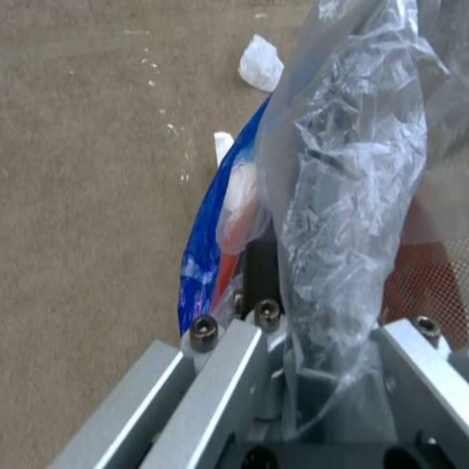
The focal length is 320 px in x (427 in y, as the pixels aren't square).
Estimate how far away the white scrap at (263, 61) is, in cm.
58.2
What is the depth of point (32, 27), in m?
0.47
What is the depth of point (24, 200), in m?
0.40
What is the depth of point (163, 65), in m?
0.53
